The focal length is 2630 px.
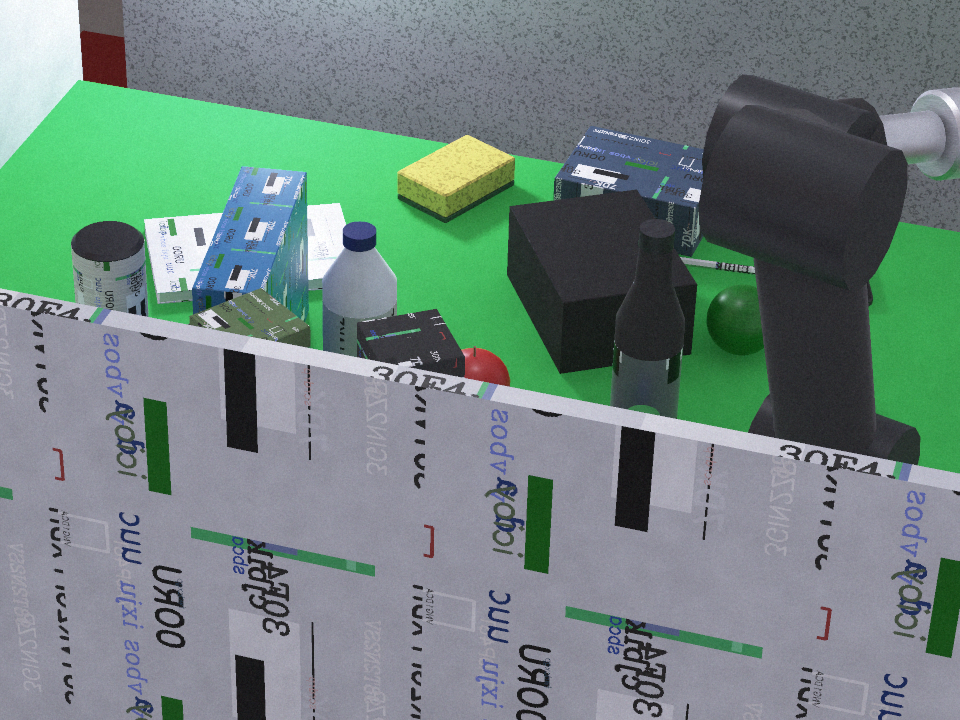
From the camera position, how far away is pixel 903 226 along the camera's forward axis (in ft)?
8.757

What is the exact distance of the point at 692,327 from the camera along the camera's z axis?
2.454m

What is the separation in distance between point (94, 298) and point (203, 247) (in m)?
0.214

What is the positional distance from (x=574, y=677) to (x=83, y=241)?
2.269 ft

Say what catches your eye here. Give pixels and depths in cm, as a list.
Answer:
- ball (736, 320): 243.1 cm
- box (583, 273): 243.6 cm

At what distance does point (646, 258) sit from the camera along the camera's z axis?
2.224 m

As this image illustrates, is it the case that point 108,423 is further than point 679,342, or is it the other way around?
point 679,342

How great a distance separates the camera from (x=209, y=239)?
8.505 ft

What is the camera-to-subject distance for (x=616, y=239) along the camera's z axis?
8.153 feet

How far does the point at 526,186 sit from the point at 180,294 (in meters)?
0.404

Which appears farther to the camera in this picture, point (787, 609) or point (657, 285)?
point (657, 285)

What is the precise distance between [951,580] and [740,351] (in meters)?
0.661

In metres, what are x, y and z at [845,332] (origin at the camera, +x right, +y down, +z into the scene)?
(0.267, -0.020, 1.919)

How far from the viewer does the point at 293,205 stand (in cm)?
237.8

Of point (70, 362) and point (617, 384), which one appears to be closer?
point (70, 362)

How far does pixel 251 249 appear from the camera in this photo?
2.316m

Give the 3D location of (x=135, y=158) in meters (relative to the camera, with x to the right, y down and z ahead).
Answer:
(-0.359, -0.210, 2.741)

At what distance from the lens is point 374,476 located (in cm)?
191.2
